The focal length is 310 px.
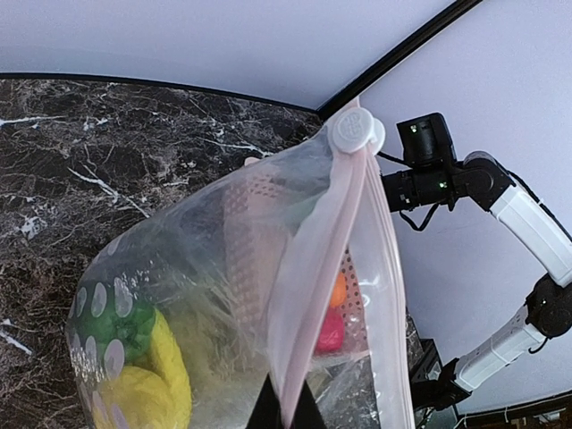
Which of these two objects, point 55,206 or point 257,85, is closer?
point 55,206

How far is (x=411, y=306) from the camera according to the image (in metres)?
0.765

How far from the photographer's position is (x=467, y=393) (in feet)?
1.442

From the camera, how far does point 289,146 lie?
0.664 m

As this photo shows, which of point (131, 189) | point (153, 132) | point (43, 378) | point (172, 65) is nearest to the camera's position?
point (43, 378)

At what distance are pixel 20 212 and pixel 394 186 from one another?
0.490m

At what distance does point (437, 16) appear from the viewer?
59.3 cm

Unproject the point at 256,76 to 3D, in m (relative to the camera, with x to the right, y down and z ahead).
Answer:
(-0.047, -0.306, 0.627)

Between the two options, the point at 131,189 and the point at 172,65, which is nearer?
the point at 131,189

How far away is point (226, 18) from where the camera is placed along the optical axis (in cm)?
44.4

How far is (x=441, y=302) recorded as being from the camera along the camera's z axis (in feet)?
2.305

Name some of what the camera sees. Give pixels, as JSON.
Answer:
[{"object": "zipper strip", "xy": [317, 269]}]

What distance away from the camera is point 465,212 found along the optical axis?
2.127 ft

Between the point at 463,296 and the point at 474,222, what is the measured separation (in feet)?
0.618

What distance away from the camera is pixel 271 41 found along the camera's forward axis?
541mm

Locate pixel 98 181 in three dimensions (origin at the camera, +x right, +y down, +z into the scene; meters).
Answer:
(-0.234, -0.044, 0.352)

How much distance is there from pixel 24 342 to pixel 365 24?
2.631 feet

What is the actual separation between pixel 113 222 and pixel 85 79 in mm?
255
